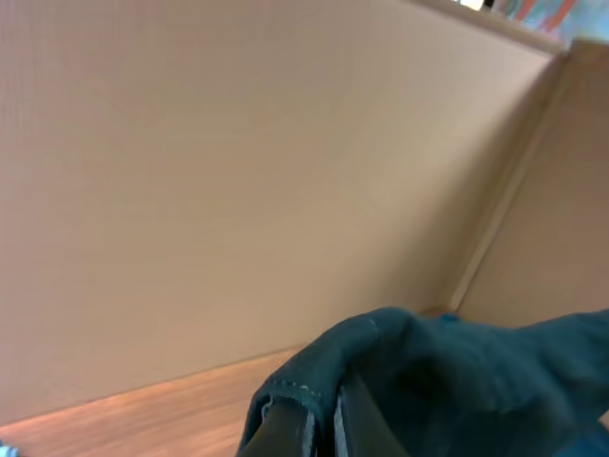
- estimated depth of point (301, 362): 3.4in
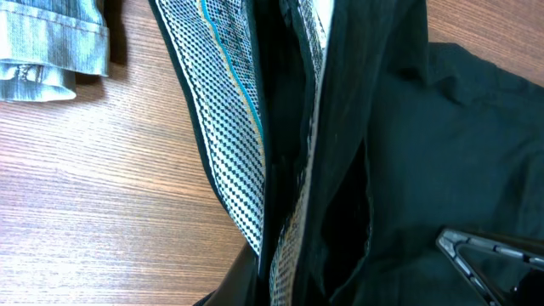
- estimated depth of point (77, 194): 8.6in
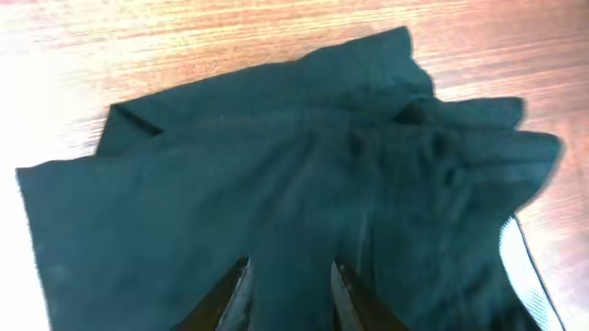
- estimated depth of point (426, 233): 8.4in
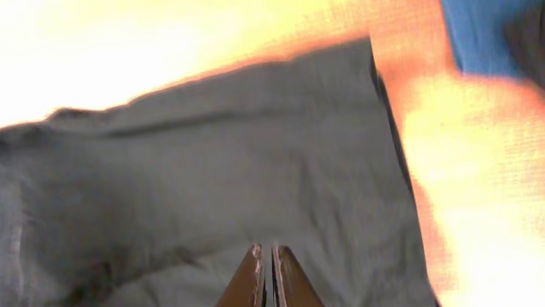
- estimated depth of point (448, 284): 10.4in
